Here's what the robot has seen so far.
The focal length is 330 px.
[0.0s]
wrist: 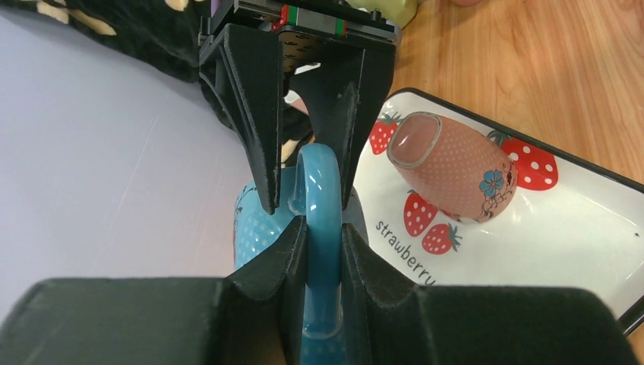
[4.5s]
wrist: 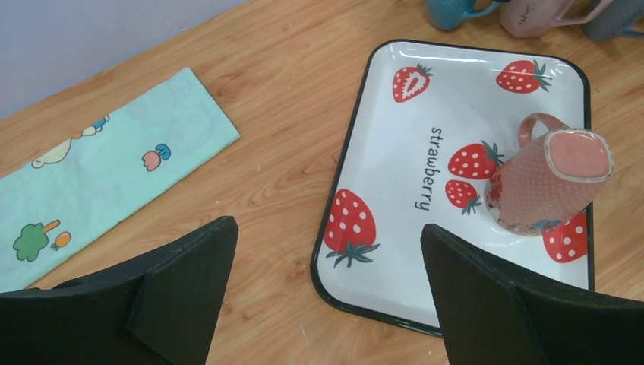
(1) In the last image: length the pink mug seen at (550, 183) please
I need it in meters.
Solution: Around 0.114 m
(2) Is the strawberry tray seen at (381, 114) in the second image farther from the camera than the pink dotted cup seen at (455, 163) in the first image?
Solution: Yes
